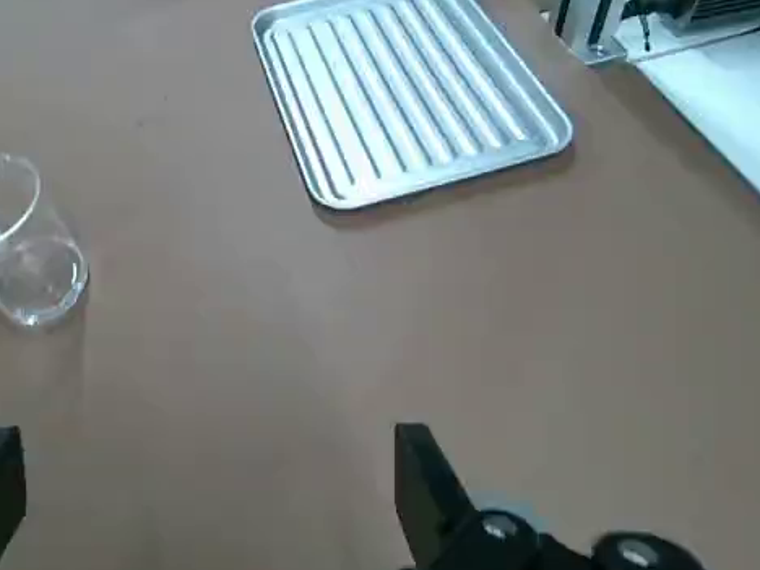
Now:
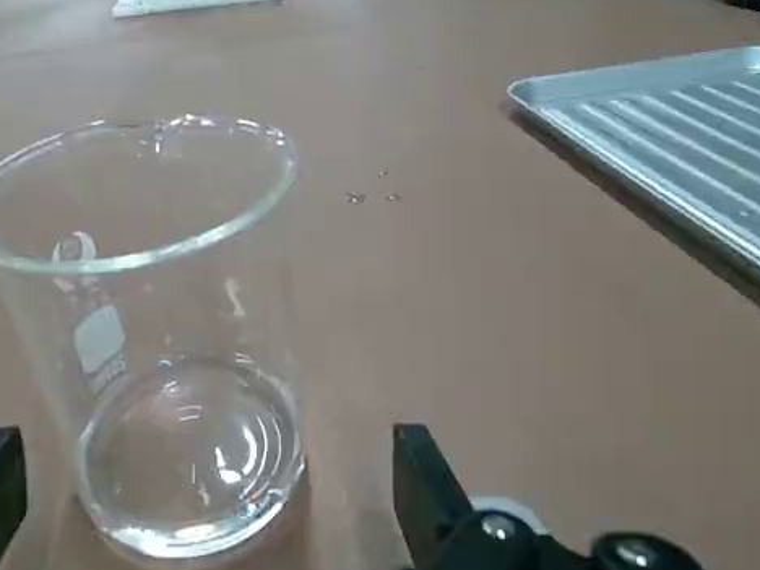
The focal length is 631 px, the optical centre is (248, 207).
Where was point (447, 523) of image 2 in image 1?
on the gripper
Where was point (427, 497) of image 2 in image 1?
on the gripper
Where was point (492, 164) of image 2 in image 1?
[227, 88]
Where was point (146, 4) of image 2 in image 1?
out of view
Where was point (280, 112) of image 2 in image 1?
[113, 36]
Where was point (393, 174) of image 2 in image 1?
[169, 99]
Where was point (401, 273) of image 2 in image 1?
[153, 177]
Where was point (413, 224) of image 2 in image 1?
[168, 141]
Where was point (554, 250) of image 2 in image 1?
[232, 157]
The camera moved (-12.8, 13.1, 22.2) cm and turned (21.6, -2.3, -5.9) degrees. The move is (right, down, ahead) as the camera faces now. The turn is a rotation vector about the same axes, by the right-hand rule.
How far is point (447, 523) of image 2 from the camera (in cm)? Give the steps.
Same point in image 1: it moves with the camera, so can't triangulate
Depth ≈ 10.5 cm
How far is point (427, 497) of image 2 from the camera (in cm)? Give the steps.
Same point in image 1: it moves with the camera, so can't triangulate
Depth ≈ 10.9 cm
